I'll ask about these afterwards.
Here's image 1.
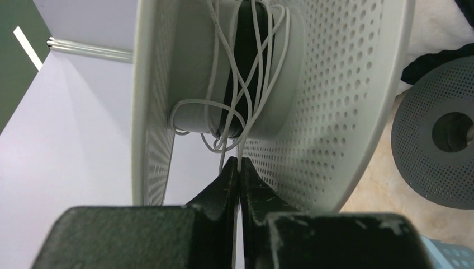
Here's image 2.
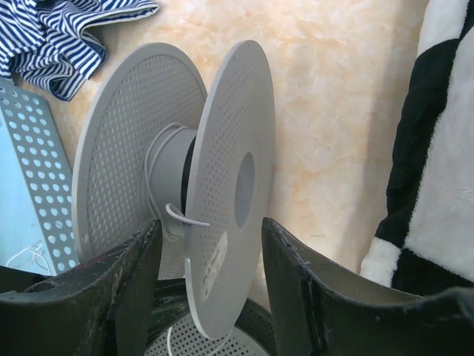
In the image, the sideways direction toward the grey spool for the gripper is left.
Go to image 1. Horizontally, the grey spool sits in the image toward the right.
